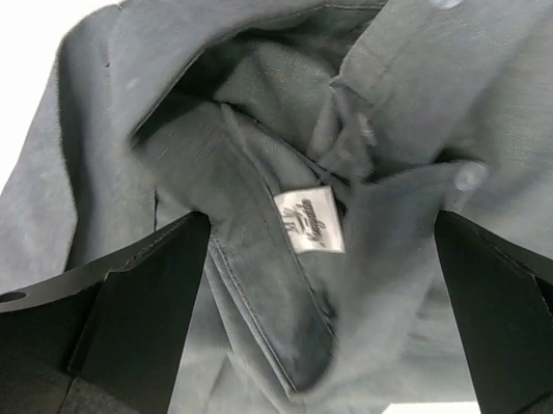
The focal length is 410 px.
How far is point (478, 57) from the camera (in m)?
0.124
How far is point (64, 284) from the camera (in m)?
0.083
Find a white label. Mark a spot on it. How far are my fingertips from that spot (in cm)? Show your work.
Where the fingertips would meet: pixel (319, 222), depth ≈ 14.9 cm
White label: pixel (308, 223), depth ≈ 14.7 cm
Forward = object depth - fingertip depth = 14.7 - 14.9 = -0.2 cm
Right of the fingertips ≈ -0.4 cm
Down from the fingertips ≈ 0.0 cm
Distance = √(forward² + right² + down²) = √((-0.2)² + (-0.4)² + 0.0²) = 0.4 cm
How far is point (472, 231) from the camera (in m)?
0.120
